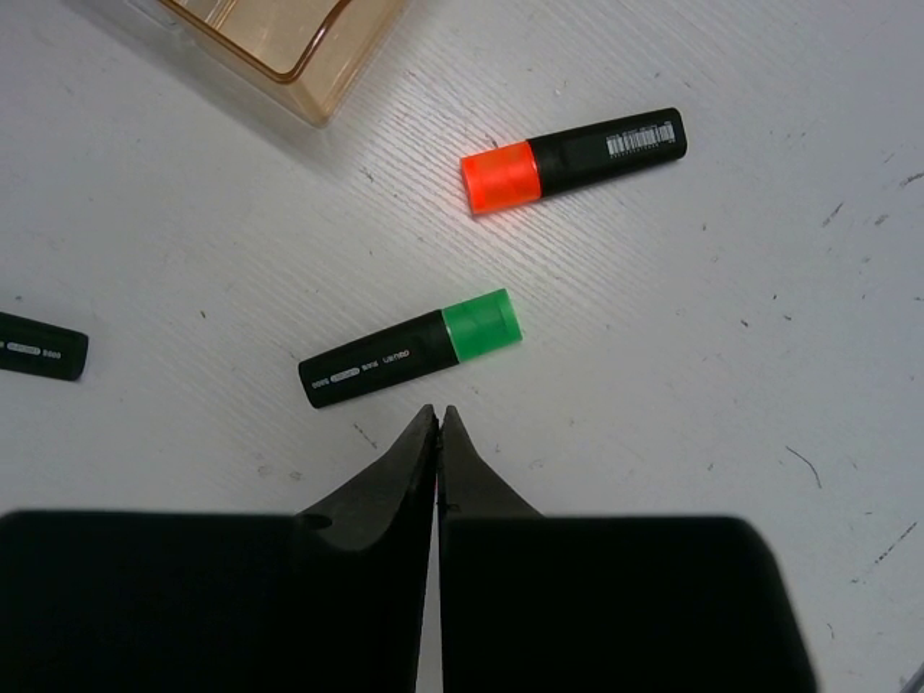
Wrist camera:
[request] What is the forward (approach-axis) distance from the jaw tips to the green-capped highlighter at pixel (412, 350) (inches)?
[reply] Approx. 3.3 in
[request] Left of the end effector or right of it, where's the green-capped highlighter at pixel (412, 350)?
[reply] Left
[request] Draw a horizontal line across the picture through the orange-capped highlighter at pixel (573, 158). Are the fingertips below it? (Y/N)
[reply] Y
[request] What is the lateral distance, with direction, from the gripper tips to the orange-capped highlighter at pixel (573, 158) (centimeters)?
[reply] 5.6 cm right
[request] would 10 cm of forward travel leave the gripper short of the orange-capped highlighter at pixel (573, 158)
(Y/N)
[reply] Y
